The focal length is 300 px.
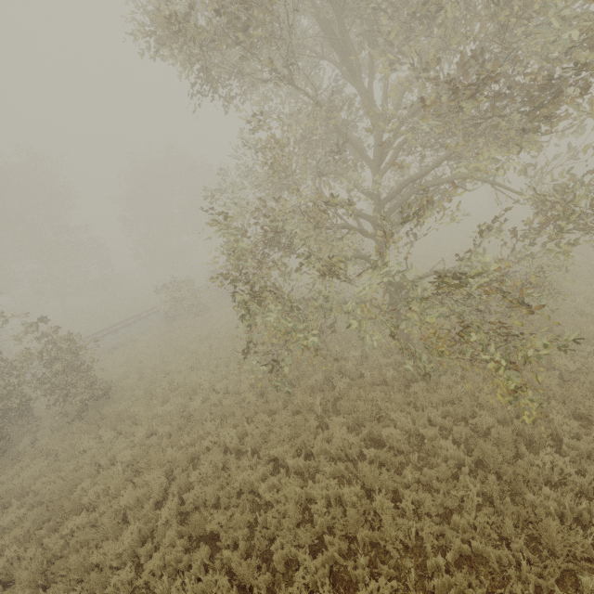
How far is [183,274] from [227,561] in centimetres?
3470

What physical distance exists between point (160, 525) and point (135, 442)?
356 centimetres

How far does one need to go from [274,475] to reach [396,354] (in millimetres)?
5954

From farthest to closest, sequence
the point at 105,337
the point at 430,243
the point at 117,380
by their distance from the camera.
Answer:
the point at 430,243, the point at 105,337, the point at 117,380

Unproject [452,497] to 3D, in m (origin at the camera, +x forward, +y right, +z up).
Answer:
(5.92, 3.10, -3.99)

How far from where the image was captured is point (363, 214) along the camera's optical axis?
907 centimetres

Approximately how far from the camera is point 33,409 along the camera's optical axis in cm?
1333

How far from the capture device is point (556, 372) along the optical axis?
7.92m

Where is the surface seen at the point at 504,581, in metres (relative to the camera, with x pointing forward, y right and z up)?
(4.78, 3.34, -4.58)

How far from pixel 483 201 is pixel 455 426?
31.1 meters

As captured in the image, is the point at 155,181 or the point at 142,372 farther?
the point at 155,181

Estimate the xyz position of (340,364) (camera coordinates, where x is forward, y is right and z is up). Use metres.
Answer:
(10.88, 1.58, -2.47)

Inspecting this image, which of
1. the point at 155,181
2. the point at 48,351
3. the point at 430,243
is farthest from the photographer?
the point at 155,181

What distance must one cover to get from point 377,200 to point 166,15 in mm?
6246

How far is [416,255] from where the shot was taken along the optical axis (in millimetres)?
19781

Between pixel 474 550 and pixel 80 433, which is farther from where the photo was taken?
pixel 80 433

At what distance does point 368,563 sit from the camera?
5.46 meters

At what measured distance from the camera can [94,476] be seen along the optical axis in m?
9.19

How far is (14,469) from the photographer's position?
9.91 meters

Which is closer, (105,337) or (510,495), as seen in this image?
(510,495)

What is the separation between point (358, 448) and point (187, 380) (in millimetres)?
8122

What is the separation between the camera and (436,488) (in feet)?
20.8

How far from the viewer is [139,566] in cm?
647
